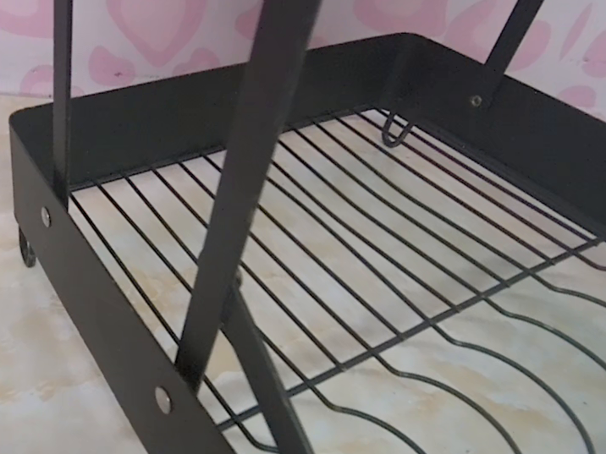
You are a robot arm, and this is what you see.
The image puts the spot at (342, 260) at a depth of 324 mm.
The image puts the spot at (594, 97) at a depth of 557 mm.
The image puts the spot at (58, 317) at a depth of 249 mm.
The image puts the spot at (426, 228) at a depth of 360 mm.
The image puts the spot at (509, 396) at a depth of 284 mm.
